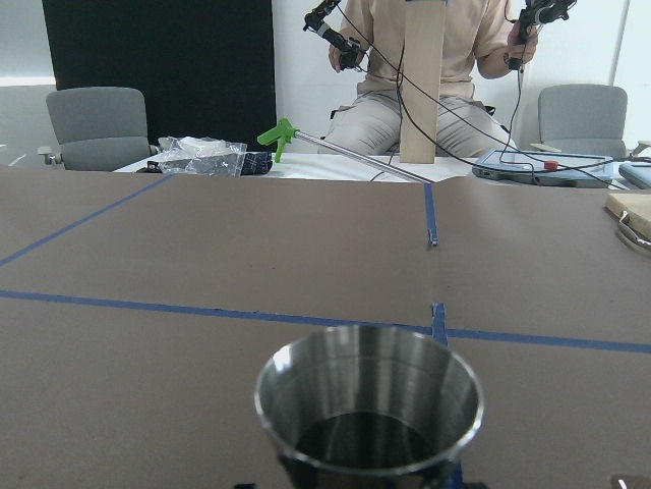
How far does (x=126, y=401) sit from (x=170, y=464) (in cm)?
5.9

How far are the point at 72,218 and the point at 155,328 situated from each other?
30.8cm

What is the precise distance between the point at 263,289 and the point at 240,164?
27.48 inches

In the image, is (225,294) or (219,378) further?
(225,294)

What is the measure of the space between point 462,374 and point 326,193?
1.819ft

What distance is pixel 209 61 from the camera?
7.837 feet

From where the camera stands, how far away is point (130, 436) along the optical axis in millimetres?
245

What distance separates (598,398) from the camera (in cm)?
26.7

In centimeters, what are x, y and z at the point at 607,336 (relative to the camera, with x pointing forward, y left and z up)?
(32.5, -19.4, -6.2)

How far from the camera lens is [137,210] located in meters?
0.597

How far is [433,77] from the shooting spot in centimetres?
119.6

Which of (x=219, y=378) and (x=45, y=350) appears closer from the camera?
(x=219, y=378)

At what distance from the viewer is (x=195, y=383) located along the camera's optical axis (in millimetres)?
285

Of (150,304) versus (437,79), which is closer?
(150,304)

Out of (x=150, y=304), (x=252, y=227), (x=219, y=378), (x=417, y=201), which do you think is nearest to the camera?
(x=219, y=378)

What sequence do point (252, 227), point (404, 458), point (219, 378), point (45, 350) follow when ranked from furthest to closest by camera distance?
point (252, 227), point (45, 350), point (219, 378), point (404, 458)

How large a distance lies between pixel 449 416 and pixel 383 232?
39.9 cm

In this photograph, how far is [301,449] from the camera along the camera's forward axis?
122mm

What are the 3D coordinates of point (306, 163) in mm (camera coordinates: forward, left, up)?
(1292, 53, 228)

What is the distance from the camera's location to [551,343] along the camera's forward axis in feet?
1.045

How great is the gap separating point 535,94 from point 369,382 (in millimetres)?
2602

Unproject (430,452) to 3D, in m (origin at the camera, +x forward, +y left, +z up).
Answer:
(0.126, -0.028, -0.055)

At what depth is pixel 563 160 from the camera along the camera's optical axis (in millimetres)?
1155
